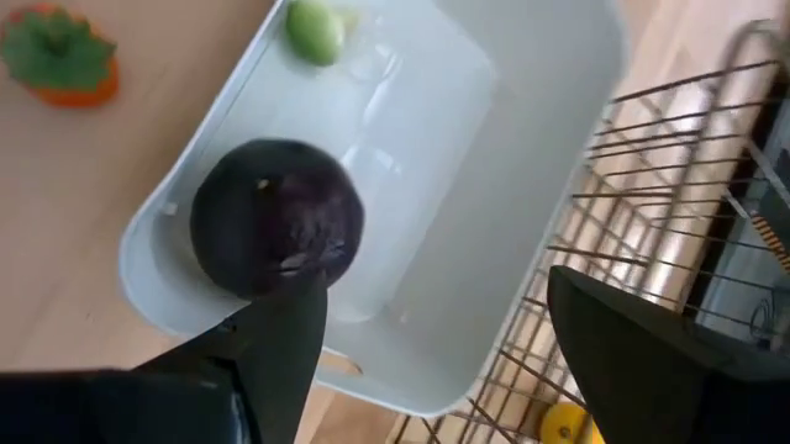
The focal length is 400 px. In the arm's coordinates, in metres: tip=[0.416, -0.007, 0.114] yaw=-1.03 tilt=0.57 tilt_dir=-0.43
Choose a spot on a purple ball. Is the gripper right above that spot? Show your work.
Purple ball: at (278, 234)
Where the gripper would land: (350, 261)
Gap right in the image ≈ -0.031 m
Gap up in the image ≈ 0.013 m
Image right, in the arm's axes = (cos(yaw), sin(yaw)) = (cos(-1.03), sin(-1.03)) = (0.515, -0.857)
Image up, in the arm's axes = (-sin(yaw), cos(yaw)) = (0.857, 0.515)
Move = gap right × image right + gap up × image up = -0.031 × (0.515, -0.857) + 0.013 × (0.857, 0.515) = (-0.005, 0.033) m
Target = tip + move = (0.416, -0.007) + (-0.005, 0.033) = (0.411, 0.026) m
Length of the move = √((-0.005)² + 0.033²) = 0.033 m
Lined up (within 0.02 m)? 0.033 ≥ 0.02, so no
